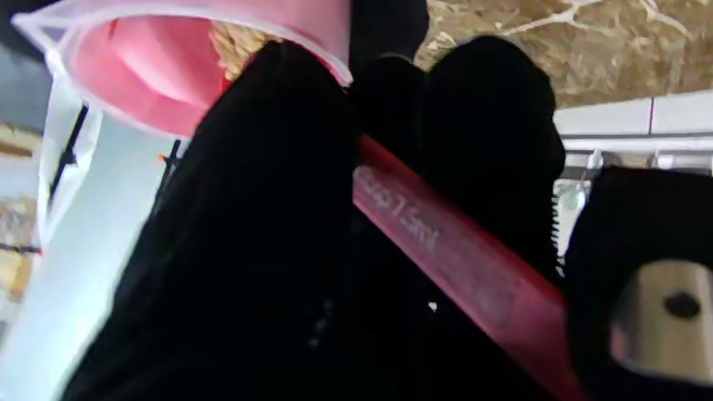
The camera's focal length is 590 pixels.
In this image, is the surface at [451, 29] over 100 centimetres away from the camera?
No.
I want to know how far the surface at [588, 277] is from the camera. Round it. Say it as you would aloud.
Six centimetres.
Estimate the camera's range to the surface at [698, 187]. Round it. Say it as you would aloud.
Six centimetres.
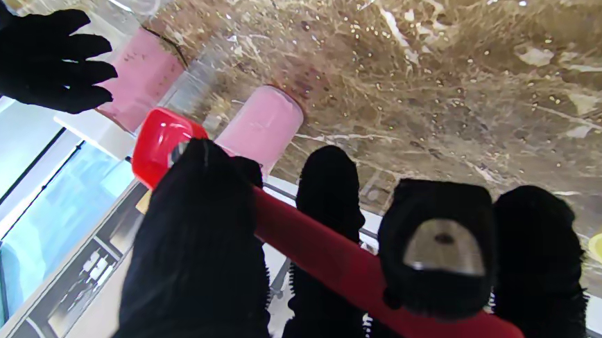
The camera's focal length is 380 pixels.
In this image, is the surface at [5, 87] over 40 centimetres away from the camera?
No.
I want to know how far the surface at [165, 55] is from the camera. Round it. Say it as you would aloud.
Forty-three centimetres.
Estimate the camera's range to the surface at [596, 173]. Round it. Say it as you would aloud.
Twenty-three centimetres.
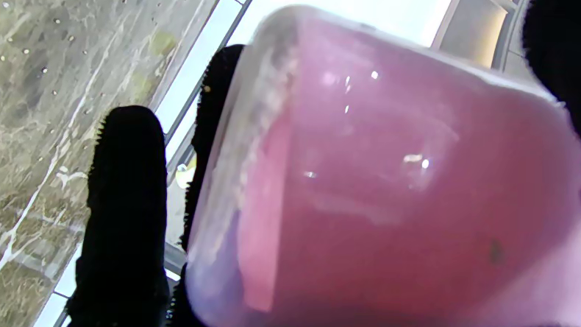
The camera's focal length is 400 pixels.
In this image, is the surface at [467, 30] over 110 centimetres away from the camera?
No.
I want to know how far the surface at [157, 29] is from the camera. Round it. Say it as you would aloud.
Thirty-eight centimetres.
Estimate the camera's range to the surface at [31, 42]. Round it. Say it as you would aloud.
Twenty-one centimetres.
